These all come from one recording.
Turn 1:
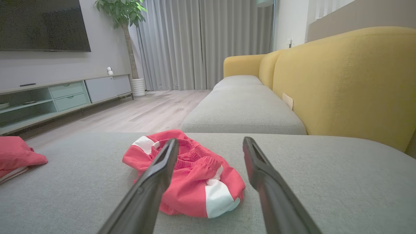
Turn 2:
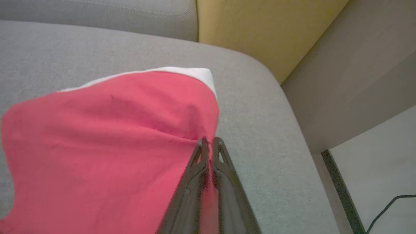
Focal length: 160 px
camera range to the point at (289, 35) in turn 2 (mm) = 382
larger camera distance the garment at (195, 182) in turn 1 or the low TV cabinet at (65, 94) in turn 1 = low TV cabinet
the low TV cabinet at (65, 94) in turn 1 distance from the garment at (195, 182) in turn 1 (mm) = 2453
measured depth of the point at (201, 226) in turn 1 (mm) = 215
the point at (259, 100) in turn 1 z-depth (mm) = 917
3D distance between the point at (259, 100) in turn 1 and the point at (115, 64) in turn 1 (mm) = 3255
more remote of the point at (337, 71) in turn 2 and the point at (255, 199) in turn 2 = point at (337, 71) in turn 2
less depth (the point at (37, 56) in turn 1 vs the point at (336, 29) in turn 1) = point at (336, 29) in turn 1
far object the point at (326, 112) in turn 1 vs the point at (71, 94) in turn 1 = point at (71, 94) in turn 1
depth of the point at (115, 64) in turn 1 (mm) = 3108
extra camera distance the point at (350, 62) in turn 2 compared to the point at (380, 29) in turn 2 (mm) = 60
